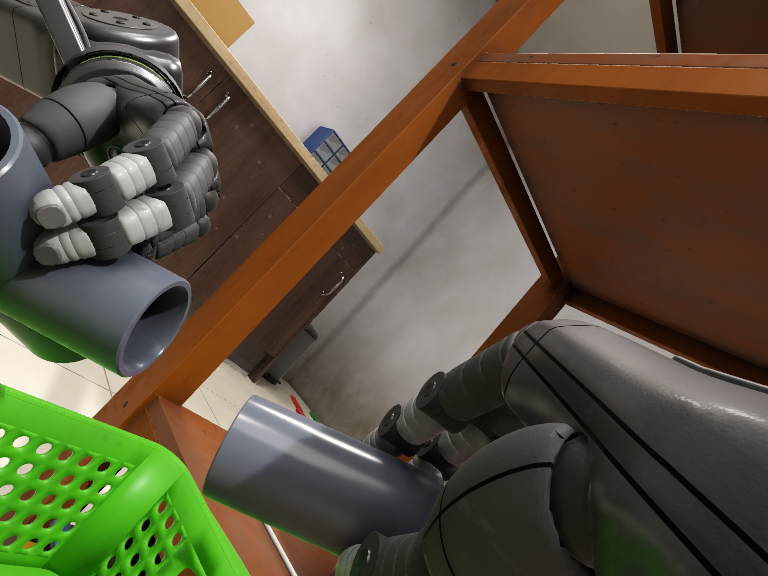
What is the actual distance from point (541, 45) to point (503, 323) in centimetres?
274.6

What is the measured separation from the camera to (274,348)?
234.4cm

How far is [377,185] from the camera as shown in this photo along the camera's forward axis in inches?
23.42

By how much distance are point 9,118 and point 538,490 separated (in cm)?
16.3

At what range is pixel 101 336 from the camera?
156mm

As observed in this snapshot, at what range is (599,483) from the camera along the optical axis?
63 millimetres

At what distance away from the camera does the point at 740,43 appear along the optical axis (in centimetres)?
77.9

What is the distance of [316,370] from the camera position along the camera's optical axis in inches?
124.06

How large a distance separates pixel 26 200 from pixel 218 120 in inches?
73.51

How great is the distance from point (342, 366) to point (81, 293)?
294.3 cm

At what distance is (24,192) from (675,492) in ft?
0.55

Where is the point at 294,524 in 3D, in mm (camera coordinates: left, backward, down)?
(25, -137, 66)

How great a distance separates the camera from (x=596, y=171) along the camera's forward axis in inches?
24.15

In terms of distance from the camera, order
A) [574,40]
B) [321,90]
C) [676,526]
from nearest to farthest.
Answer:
[676,526], [321,90], [574,40]

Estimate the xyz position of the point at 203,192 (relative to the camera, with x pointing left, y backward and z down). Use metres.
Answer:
(0.070, -0.192, -0.037)

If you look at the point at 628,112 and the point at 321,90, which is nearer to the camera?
the point at 628,112

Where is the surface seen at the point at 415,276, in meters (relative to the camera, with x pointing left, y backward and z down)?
(-0.205, -3.200, -0.075)

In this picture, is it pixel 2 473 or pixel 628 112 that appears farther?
pixel 628 112

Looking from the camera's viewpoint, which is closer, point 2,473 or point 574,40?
point 2,473

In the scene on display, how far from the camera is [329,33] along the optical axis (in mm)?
2532

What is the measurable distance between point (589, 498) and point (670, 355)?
2373 mm

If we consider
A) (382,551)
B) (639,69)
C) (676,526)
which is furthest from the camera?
(639,69)

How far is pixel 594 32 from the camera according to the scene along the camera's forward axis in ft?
8.89
